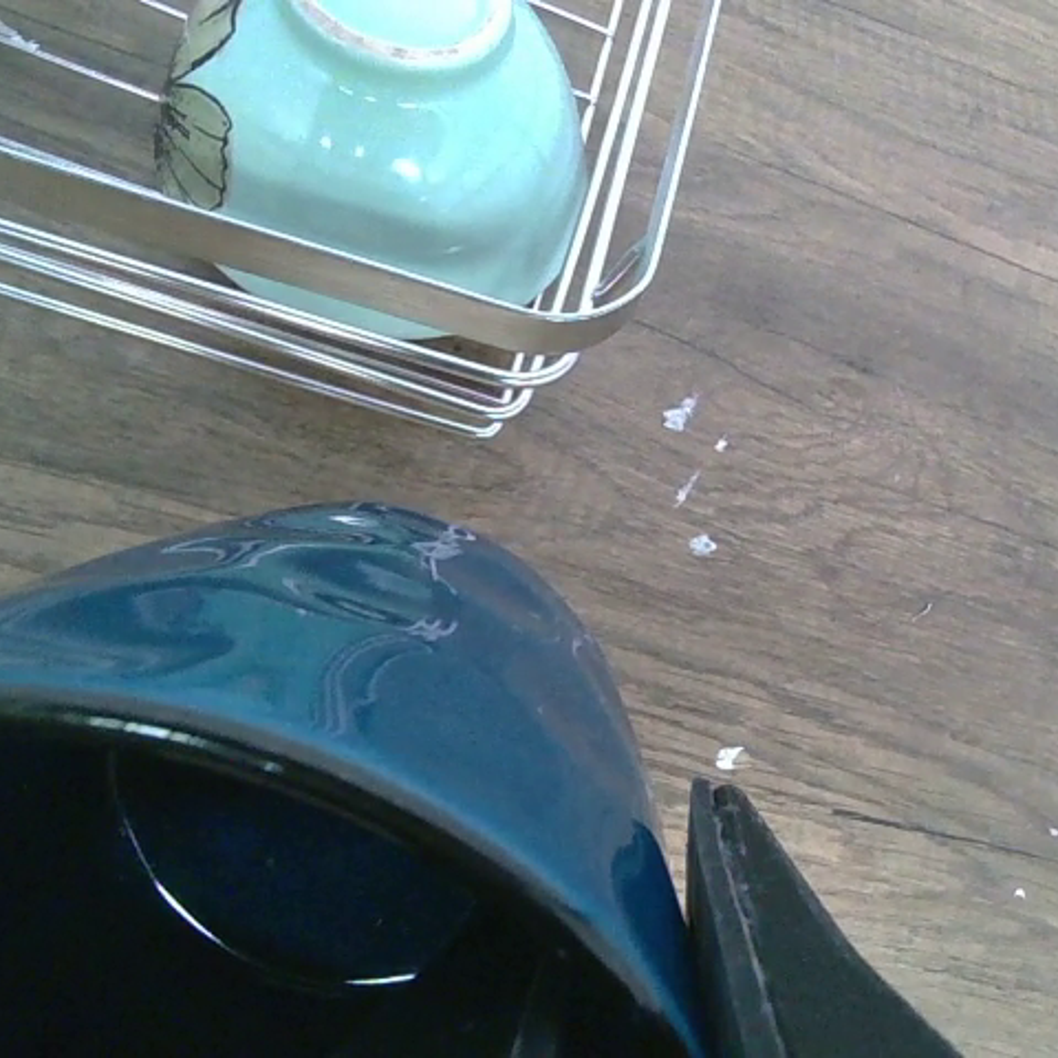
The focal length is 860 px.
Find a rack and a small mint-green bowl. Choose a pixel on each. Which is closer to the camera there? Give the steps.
Rack: at (45, 186), depth ≈ 13.9 cm
Small mint-green bowl: at (402, 133), depth ≈ 19.8 cm
Comparison: 13.9 < 19.8
Closer: rack
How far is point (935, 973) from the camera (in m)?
0.258
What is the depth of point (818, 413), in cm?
30.5
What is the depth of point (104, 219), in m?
0.145
